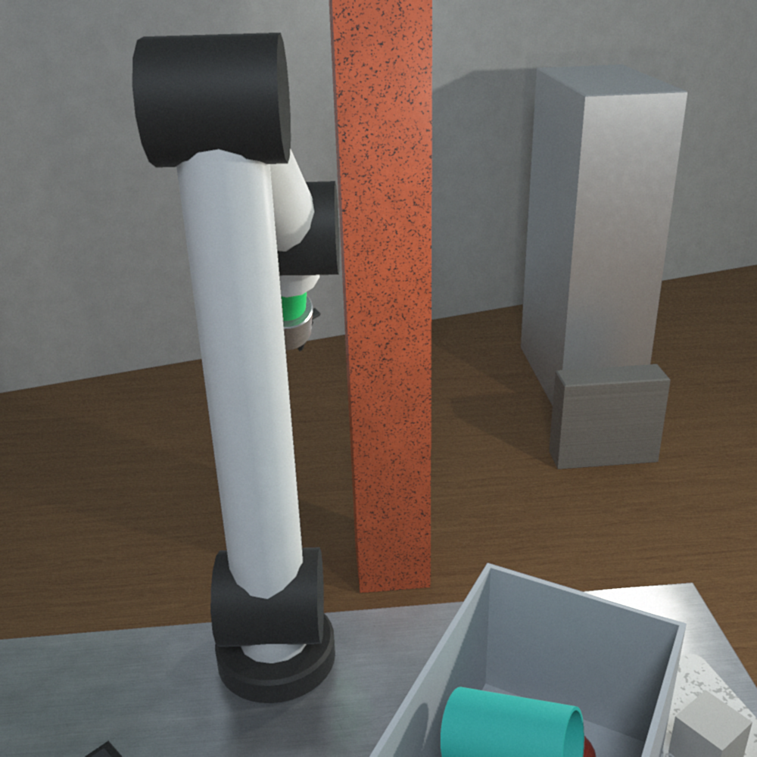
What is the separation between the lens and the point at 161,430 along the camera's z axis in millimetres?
2970

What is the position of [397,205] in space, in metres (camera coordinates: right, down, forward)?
(0.039, -0.353, 1.745)

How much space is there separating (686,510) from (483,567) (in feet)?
2.162

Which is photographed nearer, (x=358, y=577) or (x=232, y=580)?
(x=232, y=580)

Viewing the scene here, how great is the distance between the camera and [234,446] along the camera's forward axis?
0.830 m

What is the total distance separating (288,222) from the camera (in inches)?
34.50

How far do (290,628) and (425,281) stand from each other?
1.046 meters

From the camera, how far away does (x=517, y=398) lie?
3.103m

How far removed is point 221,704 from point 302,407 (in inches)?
84.73

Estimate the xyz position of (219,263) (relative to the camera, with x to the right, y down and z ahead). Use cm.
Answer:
(-13.8, -10.1, 74.6)

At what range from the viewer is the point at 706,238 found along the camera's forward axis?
4.055m

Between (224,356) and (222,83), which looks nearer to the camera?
(222,83)

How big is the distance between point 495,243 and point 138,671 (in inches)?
116.01

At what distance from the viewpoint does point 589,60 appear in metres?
3.458

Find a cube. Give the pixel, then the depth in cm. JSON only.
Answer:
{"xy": [709, 730], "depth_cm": 84.1}

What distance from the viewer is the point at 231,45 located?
68.1 centimetres

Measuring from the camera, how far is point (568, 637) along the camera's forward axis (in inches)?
34.51
